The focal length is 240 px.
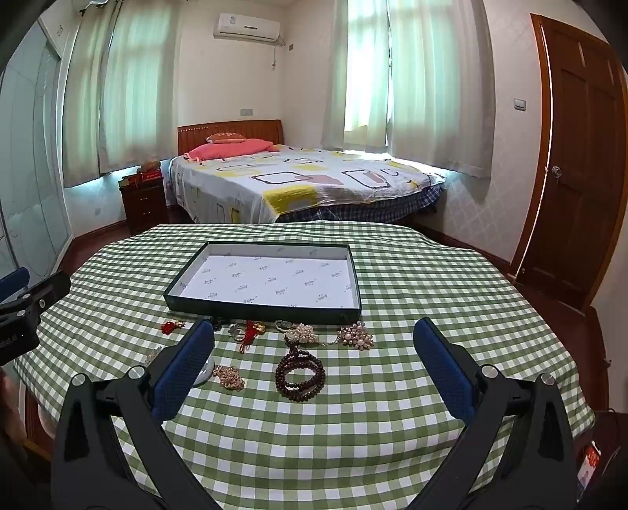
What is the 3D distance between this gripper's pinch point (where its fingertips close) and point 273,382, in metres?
0.194

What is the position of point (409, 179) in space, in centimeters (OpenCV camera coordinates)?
(59.6, -46.2, 139.5)

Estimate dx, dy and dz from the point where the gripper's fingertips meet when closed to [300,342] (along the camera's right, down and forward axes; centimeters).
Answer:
(-2.1, 8.8, 19.5)

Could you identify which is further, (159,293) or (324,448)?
(159,293)

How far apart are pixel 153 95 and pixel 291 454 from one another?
2884 millimetres

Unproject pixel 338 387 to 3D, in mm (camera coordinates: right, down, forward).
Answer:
(29, 165, 266)

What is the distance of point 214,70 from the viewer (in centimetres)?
204.4

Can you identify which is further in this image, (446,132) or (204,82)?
(204,82)

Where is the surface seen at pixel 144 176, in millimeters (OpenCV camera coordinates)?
(-1624, -731, 1811)

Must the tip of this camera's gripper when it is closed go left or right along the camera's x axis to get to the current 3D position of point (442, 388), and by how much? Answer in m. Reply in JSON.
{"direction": "right", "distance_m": 0.050}

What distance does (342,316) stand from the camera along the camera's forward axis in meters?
0.353

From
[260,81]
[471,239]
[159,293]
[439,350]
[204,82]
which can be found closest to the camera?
[439,350]

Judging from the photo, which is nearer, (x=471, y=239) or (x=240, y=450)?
(x=240, y=450)

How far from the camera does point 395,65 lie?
1439 mm

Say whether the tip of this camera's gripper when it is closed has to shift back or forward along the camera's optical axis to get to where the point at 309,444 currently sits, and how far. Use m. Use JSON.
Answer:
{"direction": "forward", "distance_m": 0.066}

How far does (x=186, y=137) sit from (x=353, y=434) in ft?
9.231

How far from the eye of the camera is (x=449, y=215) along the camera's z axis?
5.439 ft

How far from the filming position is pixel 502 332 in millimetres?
323

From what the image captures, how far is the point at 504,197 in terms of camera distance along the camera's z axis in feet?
4.184

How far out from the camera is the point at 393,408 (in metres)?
0.234

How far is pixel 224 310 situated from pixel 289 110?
2.998 metres

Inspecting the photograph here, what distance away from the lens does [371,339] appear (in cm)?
32.7

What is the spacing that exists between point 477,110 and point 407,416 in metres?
1.760

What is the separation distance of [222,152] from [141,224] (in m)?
1.069

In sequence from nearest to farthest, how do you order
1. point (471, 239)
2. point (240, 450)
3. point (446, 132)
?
point (240, 450), point (446, 132), point (471, 239)

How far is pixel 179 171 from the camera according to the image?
1.809m

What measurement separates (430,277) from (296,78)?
2.954 meters
